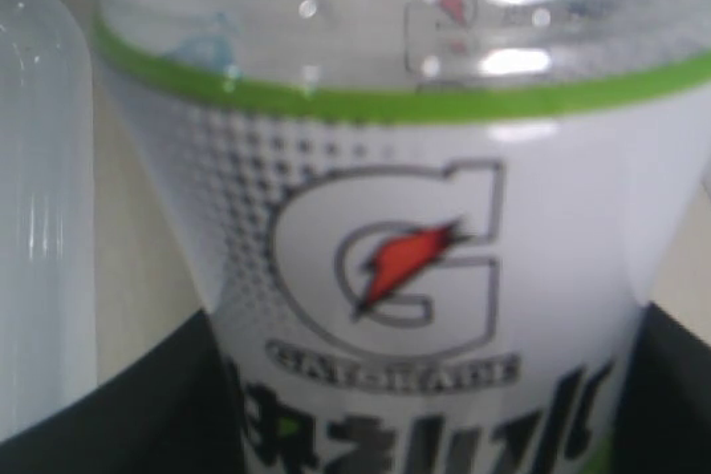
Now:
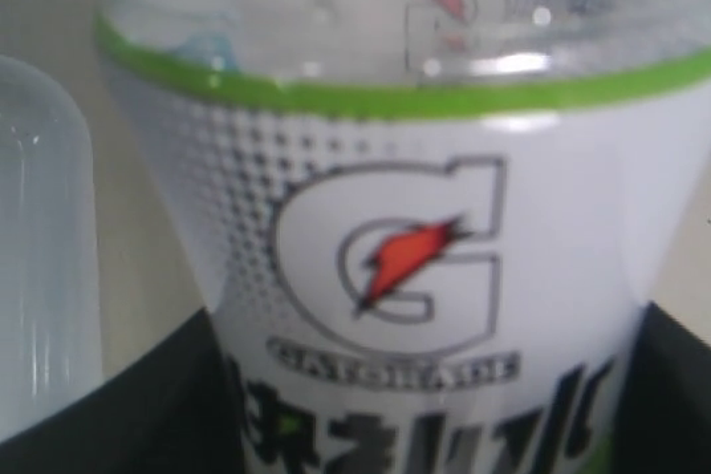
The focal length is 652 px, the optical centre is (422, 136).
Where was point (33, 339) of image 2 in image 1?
[30, 256]
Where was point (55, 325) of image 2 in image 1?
[51, 245]
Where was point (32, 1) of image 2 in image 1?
out of view
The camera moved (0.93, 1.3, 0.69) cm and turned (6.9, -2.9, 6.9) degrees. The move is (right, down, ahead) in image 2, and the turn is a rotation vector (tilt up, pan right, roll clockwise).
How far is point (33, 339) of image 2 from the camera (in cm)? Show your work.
Same point in image 1: (30, 256)
Lens distortion: small
Corrected for the turn = (30, 256) rotated by (-6.9, 2.9, -6.9) degrees = (83, 380)
Parallax in x = 83 − 33 = 50 px
Pixels from centre = 83 − 422 = -339 px
Depth = (focal length × move right − pixels from centre × move ahead) / parallax = (652 × 0.93 − (-339) × 0.69) / 50 = (606.36 − (-233.91)) / 50 = 840.27 / 50 = 16.8 cm
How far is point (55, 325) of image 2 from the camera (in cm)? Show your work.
Same point in image 1: (51, 245)
Lens distortion: small
Corrected for the turn = (51, 245) rotated by (-6.9, 2.9, -6.9) degrees = (103, 366)
Parallax in x = 103 − 55 = 48 px
Pixels from centre = 103 − 422 = -319 px
Depth = (focal length × move right − pixels from centre × move ahead) / parallax = (652 × 0.93 − (-319) × 0.69) / 48 = (606.36 − (-220.11)) / 48 = 826.47 / 48 = 17.2 cm
